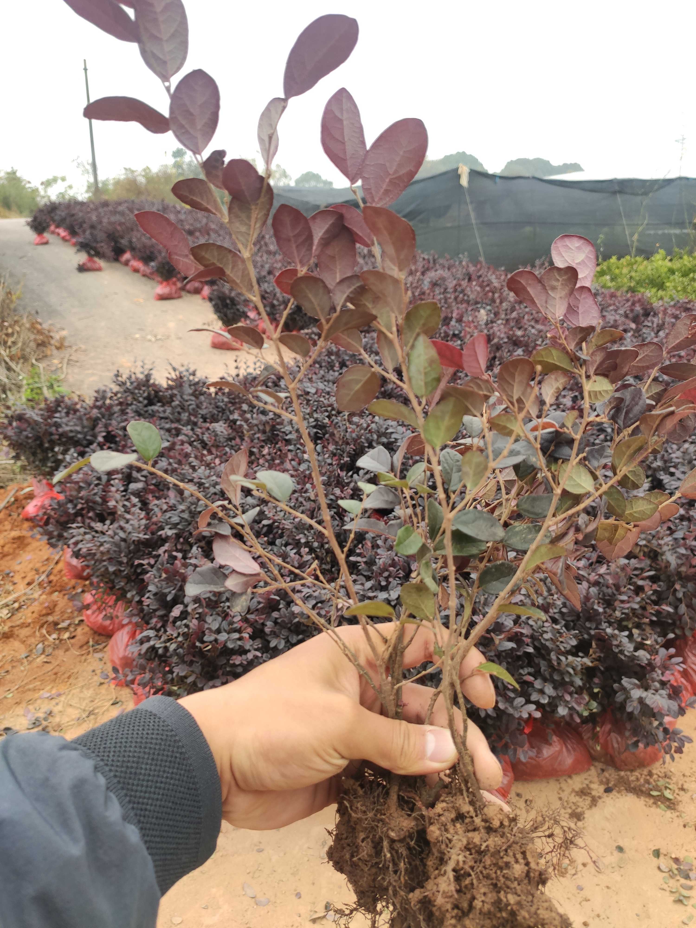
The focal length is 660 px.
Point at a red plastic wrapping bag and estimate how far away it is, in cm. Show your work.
Pixel: (552, 753)
Opposite edges: (512, 765), (585, 744)
Span in pixels = sqrt((585 - 512)**2 + (765 - 744)**2) = 76 px
True span ~ 12.8 cm
Distance from the camera = focal length * true span / span in pixels = 660 * 12.8 / 76 = 111.2 cm
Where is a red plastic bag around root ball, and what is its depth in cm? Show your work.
Pixel: (616, 745)
Opposite edges: (581, 728), (655, 763)
Span in pixels = sqrt((655 - 581)**2 + (763 - 728)**2) = 82 px
True span ~ 14.3 cm
Distance from the camera = focal length * true span / span in pixels = 660 * 14.3 / 82 = 115.1 cm
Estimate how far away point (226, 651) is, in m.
1.032
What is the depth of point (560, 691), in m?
1.005
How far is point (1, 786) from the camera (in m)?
0.524
